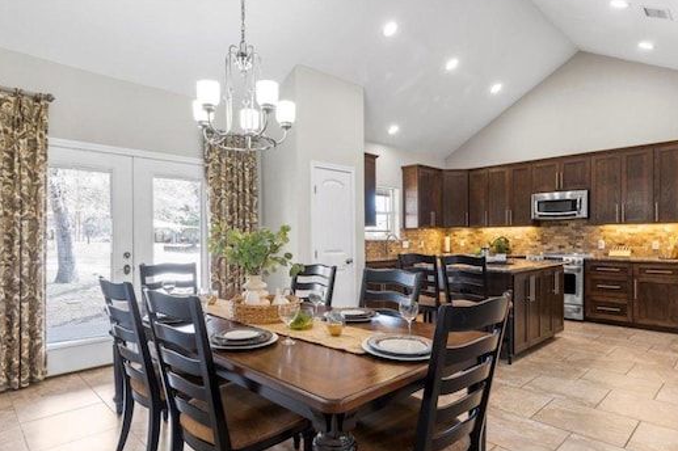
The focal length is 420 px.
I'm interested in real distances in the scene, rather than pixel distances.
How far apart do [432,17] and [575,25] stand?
2.21 meters

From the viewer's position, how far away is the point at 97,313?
12.4 feet

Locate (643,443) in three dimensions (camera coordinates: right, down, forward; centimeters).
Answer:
(180, 130, 257)

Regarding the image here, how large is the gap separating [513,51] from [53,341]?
6509 millimetres

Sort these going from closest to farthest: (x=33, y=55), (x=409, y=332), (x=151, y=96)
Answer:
(x=409, y=332) → (x=33, y=55) → (x=151, y=96)

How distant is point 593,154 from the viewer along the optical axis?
20.7 feet

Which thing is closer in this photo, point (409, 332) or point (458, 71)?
point (409, 332)

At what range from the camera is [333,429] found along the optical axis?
4.36ft

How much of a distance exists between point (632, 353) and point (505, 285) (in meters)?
1.63

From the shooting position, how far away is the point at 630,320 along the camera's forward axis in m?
5.61

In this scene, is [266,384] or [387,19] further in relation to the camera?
[387,19]

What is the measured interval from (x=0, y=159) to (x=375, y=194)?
469cm

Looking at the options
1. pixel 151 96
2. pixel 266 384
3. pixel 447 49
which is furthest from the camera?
pixel 447 49

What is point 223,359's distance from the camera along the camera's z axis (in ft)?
5.41

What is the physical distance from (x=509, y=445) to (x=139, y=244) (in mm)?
3563

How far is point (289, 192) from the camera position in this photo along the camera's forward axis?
4659 millimetres

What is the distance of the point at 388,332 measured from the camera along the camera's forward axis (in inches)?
82.3

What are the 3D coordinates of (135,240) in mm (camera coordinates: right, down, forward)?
(-2029, 152, 4028)

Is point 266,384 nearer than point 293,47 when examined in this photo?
Yes

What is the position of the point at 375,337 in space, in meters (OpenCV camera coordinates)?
(0.16, 0.51, 1.87)

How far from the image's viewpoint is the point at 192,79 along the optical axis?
4275mm

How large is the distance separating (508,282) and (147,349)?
3.32 m

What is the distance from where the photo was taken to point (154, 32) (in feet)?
12.1
